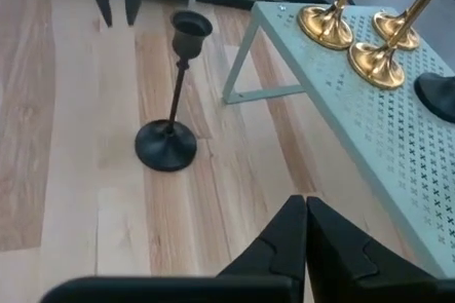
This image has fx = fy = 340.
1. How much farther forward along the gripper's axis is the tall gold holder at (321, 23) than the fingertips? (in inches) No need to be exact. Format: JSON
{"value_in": 11}
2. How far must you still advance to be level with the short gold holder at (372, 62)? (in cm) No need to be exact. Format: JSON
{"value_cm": 26}
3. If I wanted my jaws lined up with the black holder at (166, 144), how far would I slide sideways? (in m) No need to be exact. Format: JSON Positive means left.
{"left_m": 0.13}
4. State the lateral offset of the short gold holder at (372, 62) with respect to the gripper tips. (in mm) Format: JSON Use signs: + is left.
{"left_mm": -88}
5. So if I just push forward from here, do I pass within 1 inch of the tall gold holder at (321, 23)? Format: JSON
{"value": false}
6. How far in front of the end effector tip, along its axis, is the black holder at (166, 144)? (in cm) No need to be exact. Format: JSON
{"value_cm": 25}
